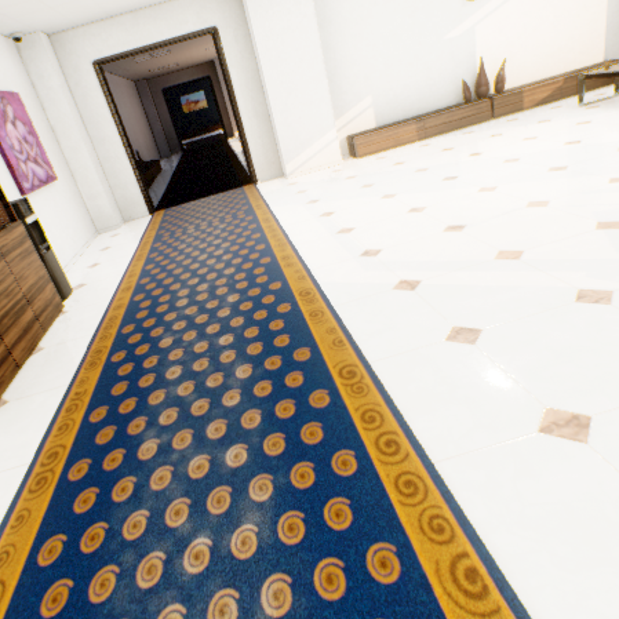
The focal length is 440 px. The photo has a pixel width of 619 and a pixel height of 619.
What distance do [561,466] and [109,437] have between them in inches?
82.2

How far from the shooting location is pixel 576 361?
2.16m

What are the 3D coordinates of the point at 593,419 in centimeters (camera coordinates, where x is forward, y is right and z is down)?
(185, 110, 43)

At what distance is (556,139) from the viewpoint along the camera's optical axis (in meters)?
5.76

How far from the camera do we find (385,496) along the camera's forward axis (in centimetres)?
170

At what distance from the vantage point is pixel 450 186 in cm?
503

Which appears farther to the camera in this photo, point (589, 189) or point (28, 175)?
point (28, 175)

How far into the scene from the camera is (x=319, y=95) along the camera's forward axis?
7157 mm

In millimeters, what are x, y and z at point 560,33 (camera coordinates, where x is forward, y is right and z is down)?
(8013, 4298, -4785)

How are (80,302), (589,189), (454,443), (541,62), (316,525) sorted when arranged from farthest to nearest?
(541,62) → (80,302) → (589,189) → (454,443) → (316,525)

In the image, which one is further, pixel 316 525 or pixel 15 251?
pixel 15 251

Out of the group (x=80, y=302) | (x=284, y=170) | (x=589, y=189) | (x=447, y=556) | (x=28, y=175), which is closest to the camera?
(x=447, y=556)

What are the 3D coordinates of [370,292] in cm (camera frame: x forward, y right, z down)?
(319, 42, -12)

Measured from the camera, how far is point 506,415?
6.41 feet

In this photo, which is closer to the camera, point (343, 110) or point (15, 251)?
point (15, 251)

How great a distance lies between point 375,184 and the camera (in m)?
5.90

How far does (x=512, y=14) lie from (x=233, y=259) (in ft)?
22.7

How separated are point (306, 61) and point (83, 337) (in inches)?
222

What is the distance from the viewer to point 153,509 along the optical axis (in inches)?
72.4

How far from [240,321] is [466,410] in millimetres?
1714

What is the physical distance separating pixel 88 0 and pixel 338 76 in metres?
3.94

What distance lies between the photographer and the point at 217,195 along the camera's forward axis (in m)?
7.80

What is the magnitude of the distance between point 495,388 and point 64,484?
2.10 meters
